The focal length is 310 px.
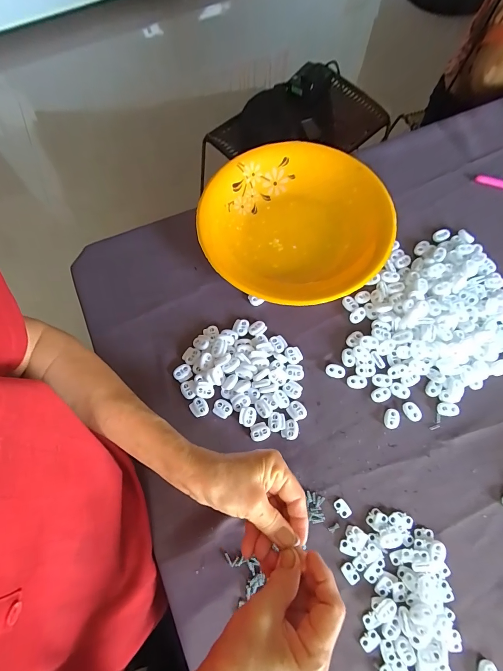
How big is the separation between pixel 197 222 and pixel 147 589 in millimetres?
415

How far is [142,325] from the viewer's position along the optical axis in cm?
39.6

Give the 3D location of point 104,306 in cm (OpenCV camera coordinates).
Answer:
(-18.9, -3.4, 40.3)

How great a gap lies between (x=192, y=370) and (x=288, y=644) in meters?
0.264

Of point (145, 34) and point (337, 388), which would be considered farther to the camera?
point (145, 34)

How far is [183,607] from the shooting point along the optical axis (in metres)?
0.274

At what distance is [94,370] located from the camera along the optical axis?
11.20 inches

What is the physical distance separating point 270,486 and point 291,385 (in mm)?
131

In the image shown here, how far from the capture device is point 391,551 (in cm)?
29.7

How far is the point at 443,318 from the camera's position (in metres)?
0.384

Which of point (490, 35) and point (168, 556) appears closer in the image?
point (168, 556)

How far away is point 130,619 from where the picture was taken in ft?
0.871

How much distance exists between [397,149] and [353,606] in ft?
1.940

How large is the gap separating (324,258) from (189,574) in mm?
399

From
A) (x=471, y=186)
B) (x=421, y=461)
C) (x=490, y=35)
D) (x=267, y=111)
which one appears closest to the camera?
(x=421, y=461)

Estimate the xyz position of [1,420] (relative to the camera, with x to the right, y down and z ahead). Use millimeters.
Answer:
(-157, 54, 187)

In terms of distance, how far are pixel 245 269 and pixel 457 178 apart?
0.353 metres

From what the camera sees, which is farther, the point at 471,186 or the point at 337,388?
the point at 471,186

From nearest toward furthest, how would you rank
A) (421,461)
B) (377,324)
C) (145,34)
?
1. (421,461)
2. (377,324)
3. (145,34)

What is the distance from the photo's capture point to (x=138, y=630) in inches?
10.68

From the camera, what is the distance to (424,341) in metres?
0.373

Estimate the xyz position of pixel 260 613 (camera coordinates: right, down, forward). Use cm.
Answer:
(0.7, 20.2, 20.3)

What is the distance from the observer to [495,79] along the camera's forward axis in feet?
2.035
